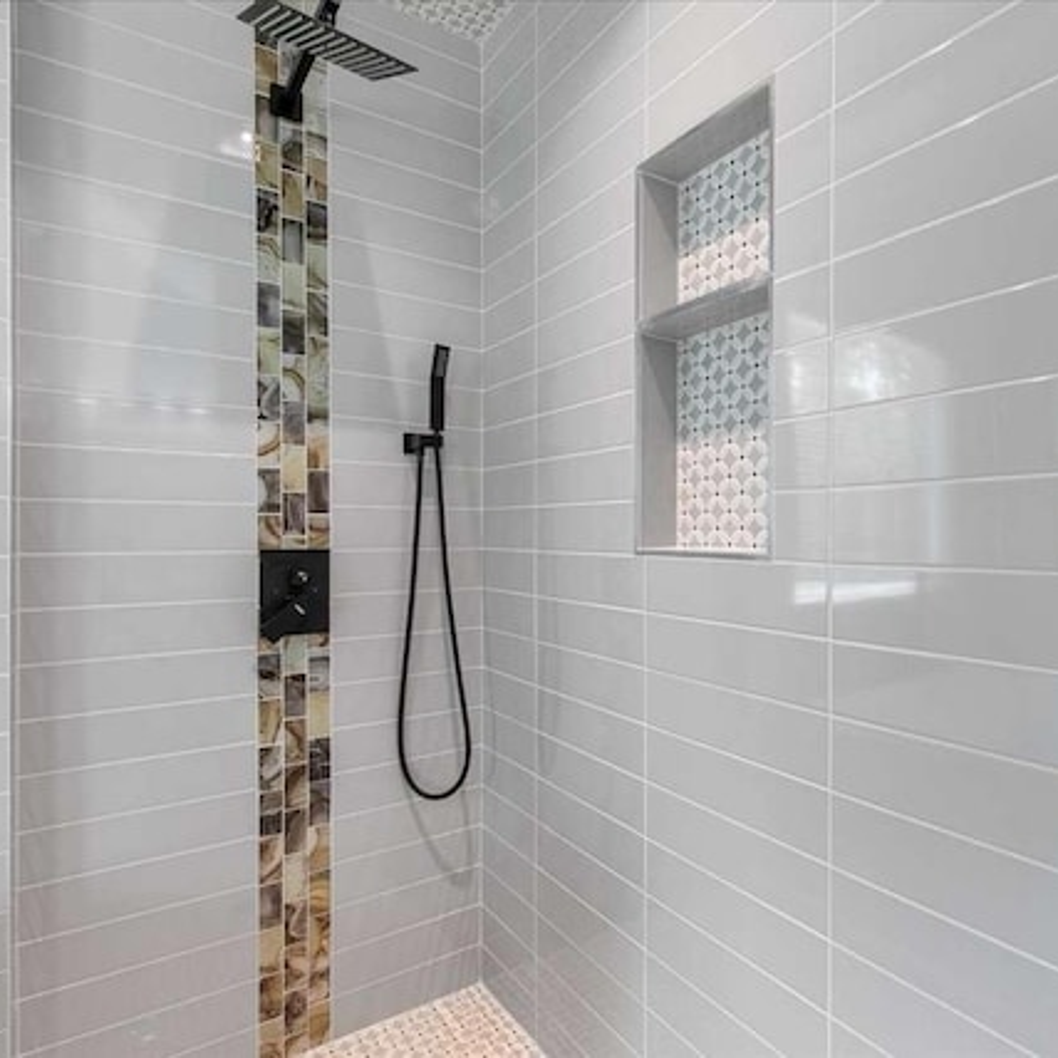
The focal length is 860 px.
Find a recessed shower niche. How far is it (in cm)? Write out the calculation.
Position in the image: (704, 338)
Endpoints: (699, 551), (714, 115)
Size in the image = sqrt((714 - 699)**2 + (551 - 115)**2) = 436 px
Actual size ~ 64.9 cm
Depth = focal length * actual size / size in the image = 860 * 64.9 / 436 = 128.0 cm
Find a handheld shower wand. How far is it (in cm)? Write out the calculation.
Position in the image: (452, 618)
Endpoints: (427, 796), (437, 345)
Size in the image = sqrt((437 - 427)**2 + (796 - 345)**2) = 451 px
Actual size ~ 85.3 cm
Depth = focal length * actual size / size in the image = 860 * 85.3 / 451 = 162.7 cm
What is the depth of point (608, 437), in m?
1.36
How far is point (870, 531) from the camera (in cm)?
96.2
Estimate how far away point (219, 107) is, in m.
1.43
